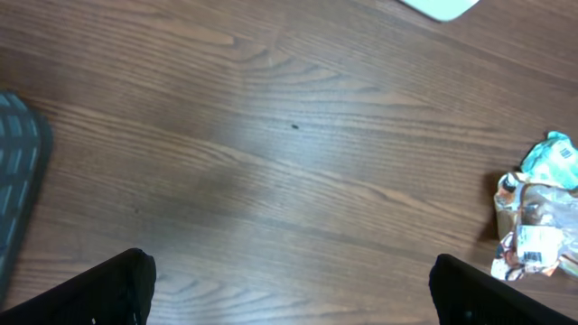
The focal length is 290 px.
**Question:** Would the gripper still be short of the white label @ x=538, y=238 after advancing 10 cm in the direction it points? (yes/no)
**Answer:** Yes.

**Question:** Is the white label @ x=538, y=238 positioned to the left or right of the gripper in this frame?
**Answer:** Right.

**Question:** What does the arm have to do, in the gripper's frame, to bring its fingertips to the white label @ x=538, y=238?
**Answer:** Right 30.6 cm, down 16.8 cm, forward 21.0 cm.

